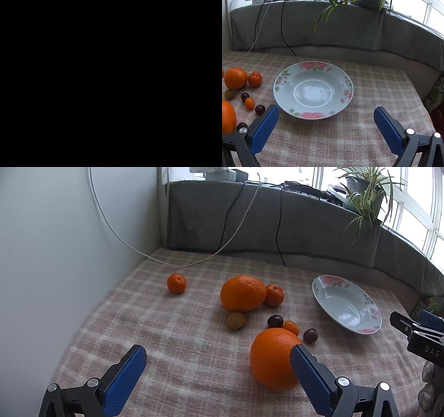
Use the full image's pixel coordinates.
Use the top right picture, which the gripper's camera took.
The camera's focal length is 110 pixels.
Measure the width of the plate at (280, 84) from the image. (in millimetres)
175
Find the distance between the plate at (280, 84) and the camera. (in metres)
0.248
